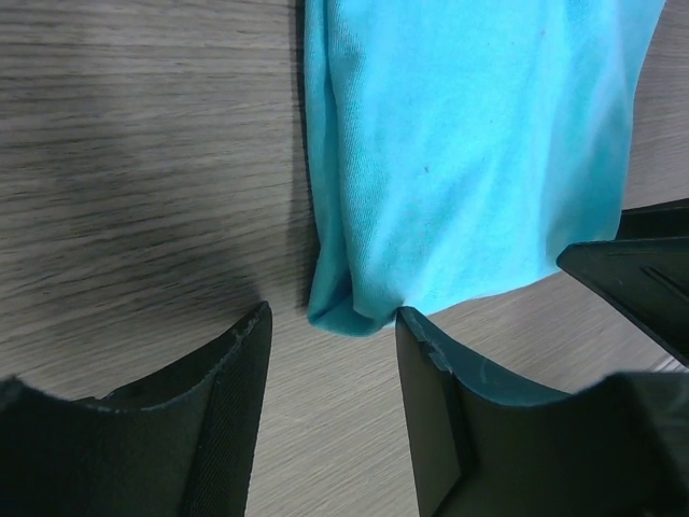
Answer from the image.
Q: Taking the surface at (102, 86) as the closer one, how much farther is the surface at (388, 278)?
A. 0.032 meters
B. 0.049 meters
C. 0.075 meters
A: B
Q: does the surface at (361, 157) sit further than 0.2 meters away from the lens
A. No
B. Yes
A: A
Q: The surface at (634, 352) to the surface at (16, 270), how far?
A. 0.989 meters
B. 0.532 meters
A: B
